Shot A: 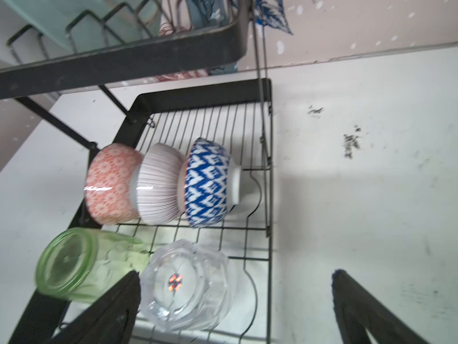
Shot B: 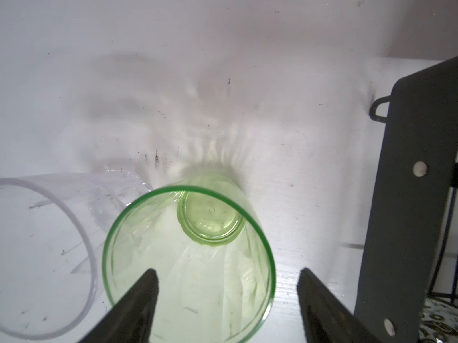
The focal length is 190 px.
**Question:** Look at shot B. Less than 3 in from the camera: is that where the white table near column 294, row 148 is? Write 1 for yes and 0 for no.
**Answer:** 0

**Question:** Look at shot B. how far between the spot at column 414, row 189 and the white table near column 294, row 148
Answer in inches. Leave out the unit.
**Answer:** 3.1

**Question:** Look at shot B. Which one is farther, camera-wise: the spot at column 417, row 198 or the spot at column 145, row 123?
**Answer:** spot at column 145, row 123

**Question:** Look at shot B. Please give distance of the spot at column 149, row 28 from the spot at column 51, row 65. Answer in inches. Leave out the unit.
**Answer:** 3.8

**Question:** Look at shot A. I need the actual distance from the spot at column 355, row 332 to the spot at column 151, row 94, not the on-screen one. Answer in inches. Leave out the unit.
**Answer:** 17.6

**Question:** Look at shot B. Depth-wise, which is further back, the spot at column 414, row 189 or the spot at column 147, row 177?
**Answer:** spot at column 147, row 177

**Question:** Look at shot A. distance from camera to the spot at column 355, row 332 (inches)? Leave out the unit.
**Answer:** 3.0

